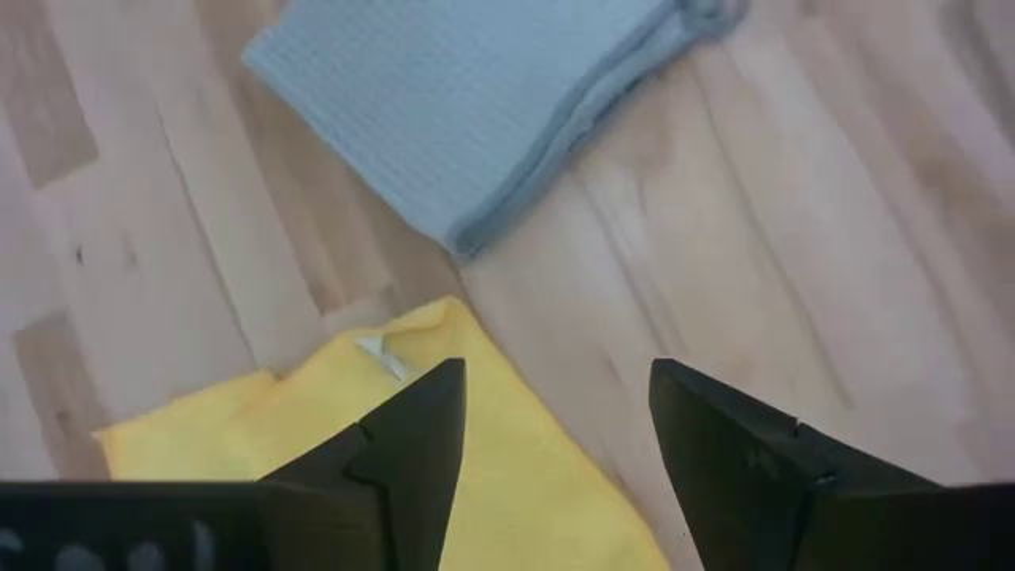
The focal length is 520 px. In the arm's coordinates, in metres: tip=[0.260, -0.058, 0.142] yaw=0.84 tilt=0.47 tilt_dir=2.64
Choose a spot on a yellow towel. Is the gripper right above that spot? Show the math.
Yellow towel: pixel (544, 516)
Where the gripper would land: (565, 355)
Gap right in the picture ~ -0.011 m
Gap up in the picture ~ -0.079 m
Picture right, in the arm's axes = (cos(yaw), sin(yaw)) = (cos(0.84), sin(0.84)) = (0.667, 0.745)
Picture up, in the arm's axes = (-sin(yaw), cos(yaw)) = (-0.745, 0.667)
Move = gap right * picture right + gap up * picture up = -0.011 * (0.667, 0.745) + (-0.079) * (-0.745, 0.667) = (0.052, -0.061) m
Goal = tip + move = (0.260, -0.058) + (0.052, -0.061) = (0.312, -0.119) m
Length of the move = sqrt(0.052**2 + (-0.061)**2) = 0.080 m
Lined up (within 0.02 m)? 0.080 >= 0.02, so no
